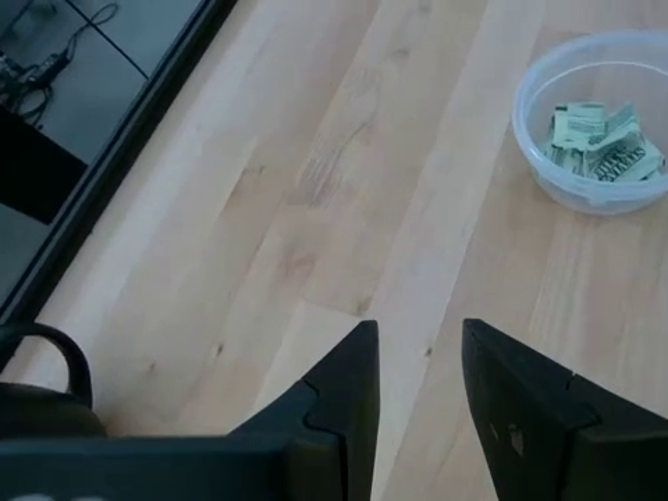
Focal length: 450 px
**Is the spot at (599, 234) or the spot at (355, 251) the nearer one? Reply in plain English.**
The spot at (599, 234).

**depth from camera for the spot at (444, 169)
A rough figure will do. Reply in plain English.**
Somewhere near 30 centimetres.

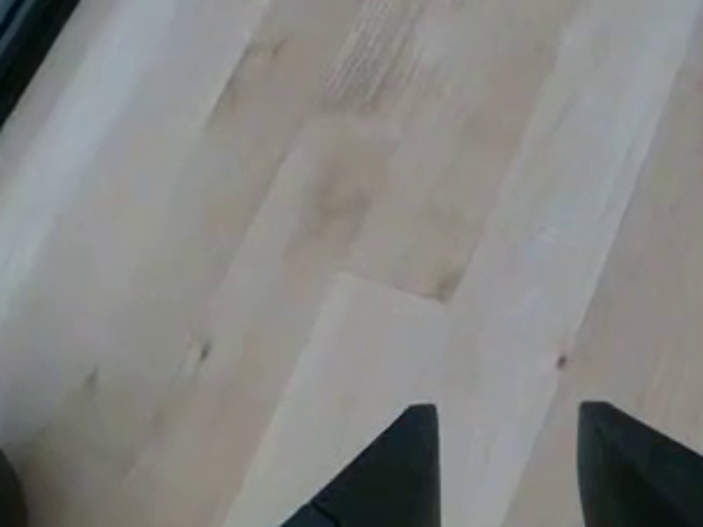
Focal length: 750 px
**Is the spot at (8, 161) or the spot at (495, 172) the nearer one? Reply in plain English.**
The spot at (495, 172).

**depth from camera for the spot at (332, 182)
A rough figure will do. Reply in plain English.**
Somewhere near 31 centimetres.

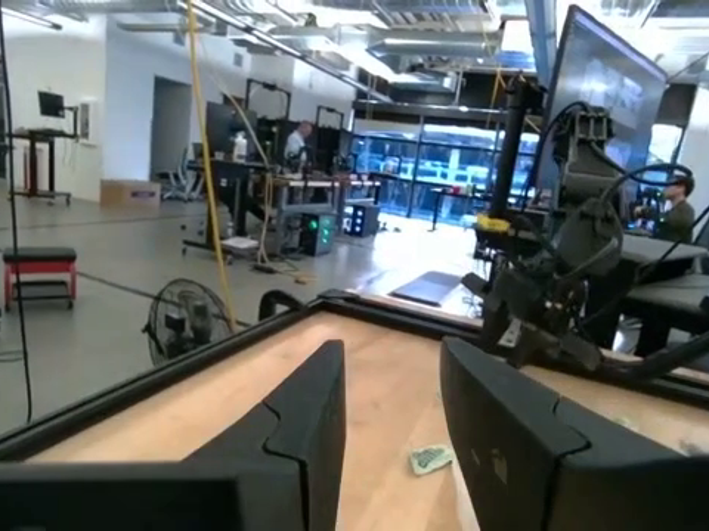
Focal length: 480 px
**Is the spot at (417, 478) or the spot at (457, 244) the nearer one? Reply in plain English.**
The spot at (417, 478).

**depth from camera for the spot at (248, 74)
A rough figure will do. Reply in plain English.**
Somewhere near 562 centimetres.

